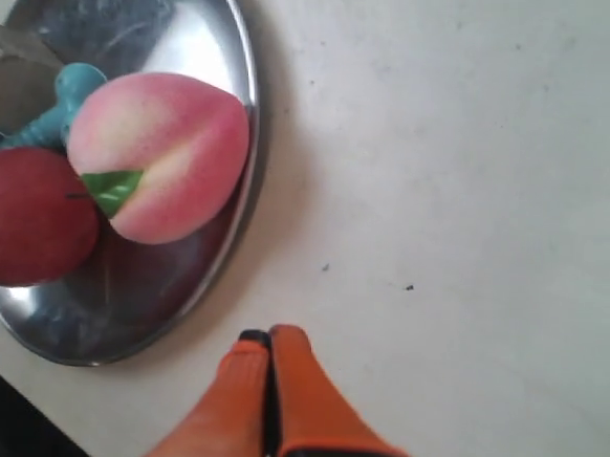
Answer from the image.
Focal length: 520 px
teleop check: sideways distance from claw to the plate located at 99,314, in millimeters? Just about 94 millimeters left.
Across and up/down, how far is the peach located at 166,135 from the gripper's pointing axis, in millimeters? The gripper should go 39 millimeters left and 37 millimeters up.
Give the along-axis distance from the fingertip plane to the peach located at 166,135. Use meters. Approximately 0.096 meters.
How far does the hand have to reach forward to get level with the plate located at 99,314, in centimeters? 15.2 centimeters ahead.
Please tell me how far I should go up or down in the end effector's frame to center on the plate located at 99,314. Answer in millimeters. The TCP, moving up or down in the gripper frame to center on the plate located at 99,314, needs to go 72 millimeters down.
